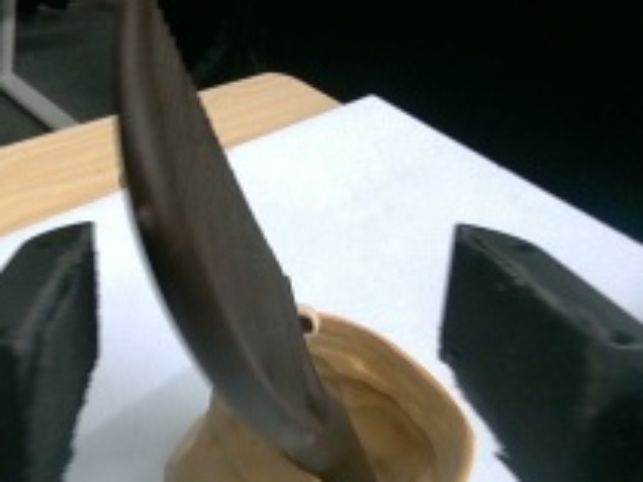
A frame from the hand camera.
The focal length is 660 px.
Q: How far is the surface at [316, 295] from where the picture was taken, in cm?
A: Around 36.0 cm.
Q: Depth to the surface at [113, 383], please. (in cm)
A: Looks like 26.9 cm.
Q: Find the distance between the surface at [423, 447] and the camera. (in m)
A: Close to 0.222 m.
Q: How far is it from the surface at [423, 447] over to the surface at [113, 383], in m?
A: It's about 0.129 m.
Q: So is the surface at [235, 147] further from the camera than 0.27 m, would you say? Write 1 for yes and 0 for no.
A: 1
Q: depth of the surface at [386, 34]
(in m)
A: Depth: 1.486 m.
